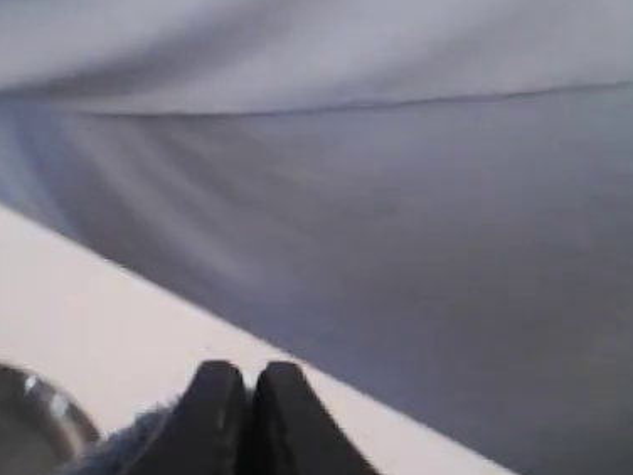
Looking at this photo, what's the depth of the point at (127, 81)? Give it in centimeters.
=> about 125.7 centimeters
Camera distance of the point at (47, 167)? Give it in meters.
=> about 1.418 meters
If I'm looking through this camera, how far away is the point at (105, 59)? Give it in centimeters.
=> about 123.6 centimeters
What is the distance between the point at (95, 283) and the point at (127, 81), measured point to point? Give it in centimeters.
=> about 62.6 centimeters
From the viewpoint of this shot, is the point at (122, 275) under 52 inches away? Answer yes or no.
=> yes
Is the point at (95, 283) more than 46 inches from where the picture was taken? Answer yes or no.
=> no
